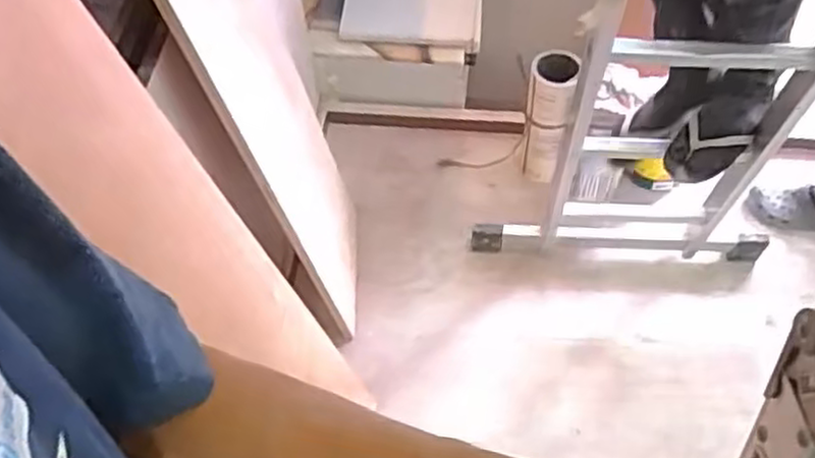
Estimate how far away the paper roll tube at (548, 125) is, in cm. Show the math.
Edges: (559, 50), (532, 182)
Real span ≈ 32.1 cm
Span in pixels = √((559 − 532)² + (182 − 50)²) = 135 px
Focal length ≈ 750 px
Depth = focal length × real span ÷ span in pixels = 750 × 32.1 ÷ 135 = 178.3 cm
